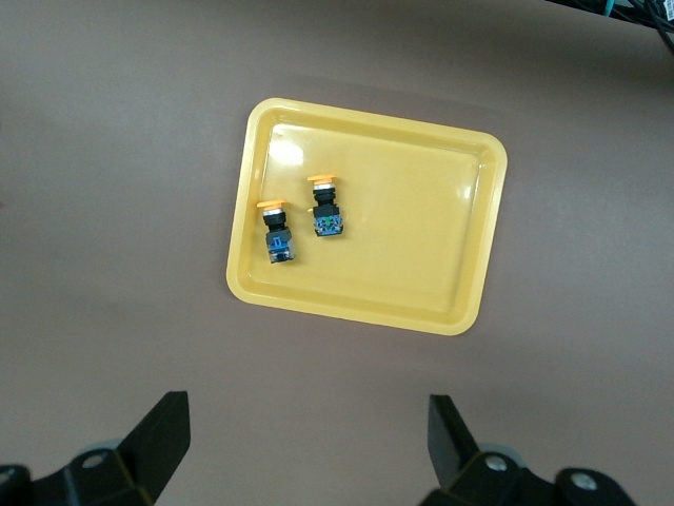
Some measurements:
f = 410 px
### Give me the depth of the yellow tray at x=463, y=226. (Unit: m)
Around 0.550 m.

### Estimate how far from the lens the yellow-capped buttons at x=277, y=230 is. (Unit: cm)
Around 51.9 cm.

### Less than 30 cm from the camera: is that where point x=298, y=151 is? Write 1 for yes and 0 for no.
0

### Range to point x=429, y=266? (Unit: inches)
Around 21.9 in.

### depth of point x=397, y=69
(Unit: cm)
Around 53.4 cm.

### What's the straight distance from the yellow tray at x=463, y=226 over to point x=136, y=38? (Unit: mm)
Around 503 mm.

